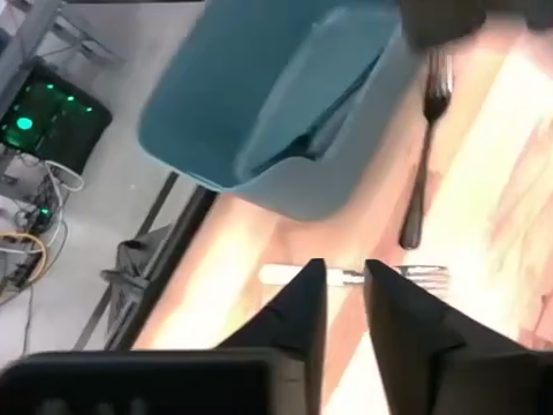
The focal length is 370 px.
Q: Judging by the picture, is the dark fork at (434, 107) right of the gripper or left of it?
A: right
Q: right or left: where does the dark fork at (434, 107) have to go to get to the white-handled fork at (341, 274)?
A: left
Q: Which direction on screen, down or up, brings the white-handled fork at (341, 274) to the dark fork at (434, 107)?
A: up
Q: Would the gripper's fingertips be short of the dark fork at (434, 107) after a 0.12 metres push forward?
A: yes
